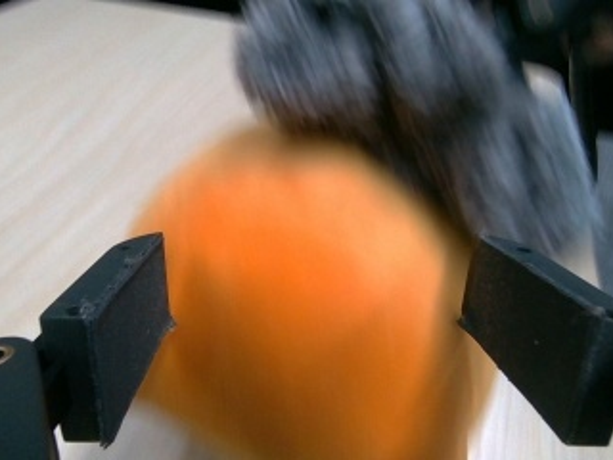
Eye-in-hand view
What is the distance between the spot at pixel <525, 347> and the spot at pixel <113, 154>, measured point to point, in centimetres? approx. 27.4 cm
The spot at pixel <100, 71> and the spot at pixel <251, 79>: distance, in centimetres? approx. 32.5 cm
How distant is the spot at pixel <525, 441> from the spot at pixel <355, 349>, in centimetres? approx. 11.1 cm
